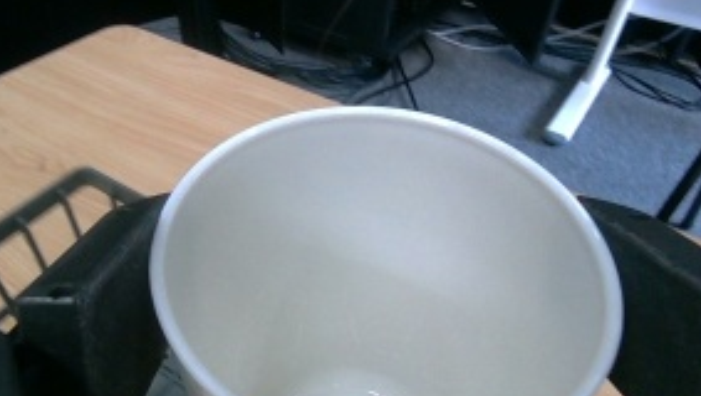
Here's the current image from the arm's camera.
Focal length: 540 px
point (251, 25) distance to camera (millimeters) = 1491
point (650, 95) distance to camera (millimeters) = 1711
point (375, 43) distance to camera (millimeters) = 1558
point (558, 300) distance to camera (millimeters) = 90
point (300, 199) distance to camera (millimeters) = 109
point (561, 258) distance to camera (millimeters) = 89
